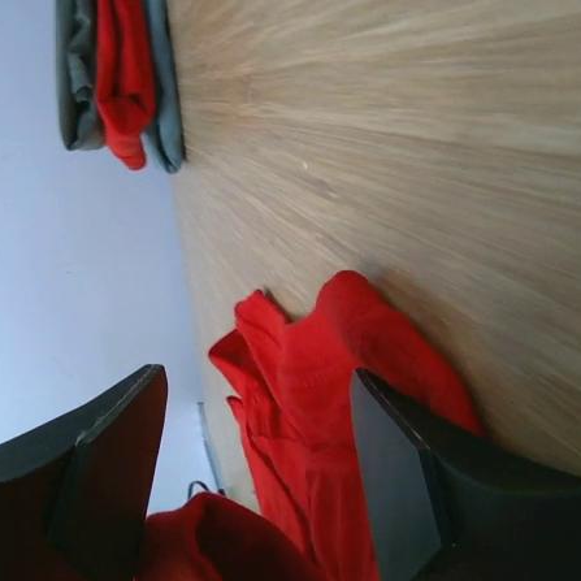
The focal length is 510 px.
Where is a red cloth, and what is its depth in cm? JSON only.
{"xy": [126, 98], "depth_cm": 41.9}
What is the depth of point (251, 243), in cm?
27.6
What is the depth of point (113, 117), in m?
0.417
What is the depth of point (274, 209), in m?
0.218
